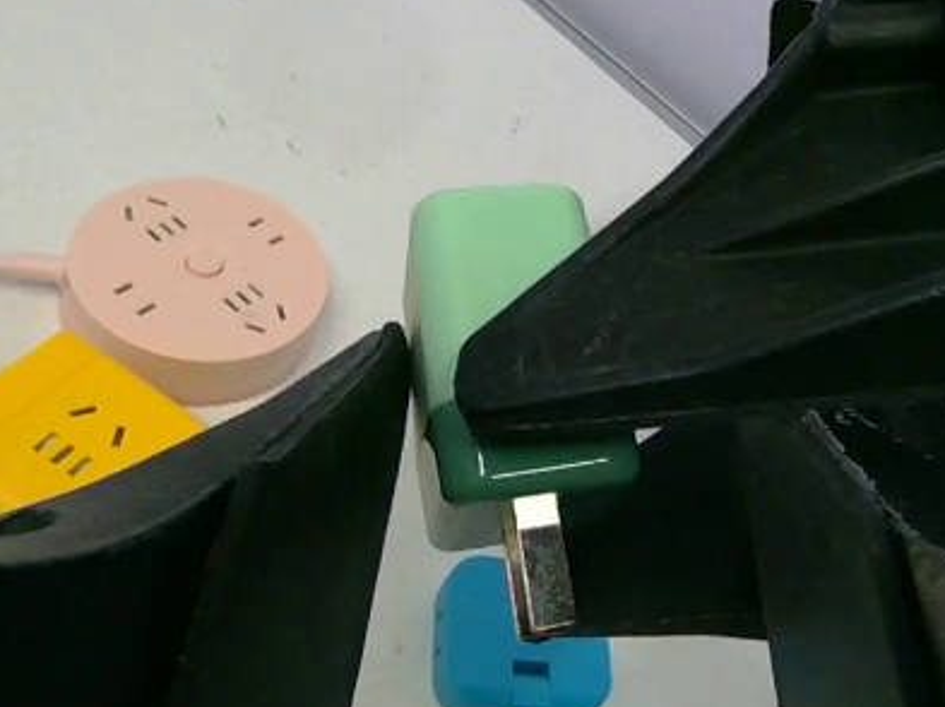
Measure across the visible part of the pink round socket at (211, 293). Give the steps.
Real span ≈ 10.0 cm
Edge pixels: (77, 226), (309, 342)
Apparent span = √((309 − 77)² + (342 − 226)²) = 259 px
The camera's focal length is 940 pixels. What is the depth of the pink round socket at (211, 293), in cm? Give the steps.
Depth = focal length × real span ÷ apparent span = 940 × 10.0 ÷ 259 = 36.3 cm
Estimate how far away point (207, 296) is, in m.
0.372
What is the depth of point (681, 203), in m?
0.130
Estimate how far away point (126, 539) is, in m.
0.069
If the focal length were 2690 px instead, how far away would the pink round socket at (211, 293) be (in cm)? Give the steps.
Depth = focal length × real span ÷ apparent span = 2690 × 10.0 ÷ 259 = 103.9 cm
